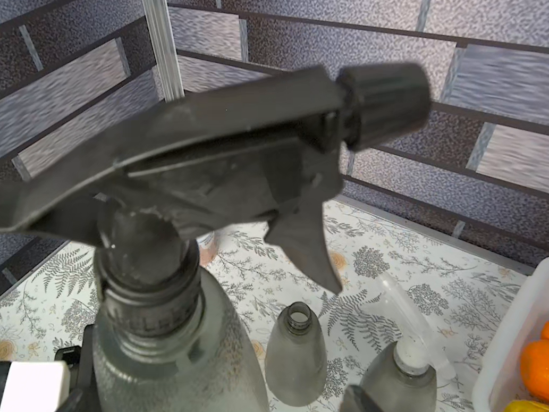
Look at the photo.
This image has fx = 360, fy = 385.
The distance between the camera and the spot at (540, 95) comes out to 21 inches.
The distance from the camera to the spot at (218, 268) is 25 inches.
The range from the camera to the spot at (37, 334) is 21 inches.
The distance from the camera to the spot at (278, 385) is 18 inches.
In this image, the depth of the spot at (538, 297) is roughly 20 inches.
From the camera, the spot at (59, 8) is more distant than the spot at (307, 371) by 5 inches.
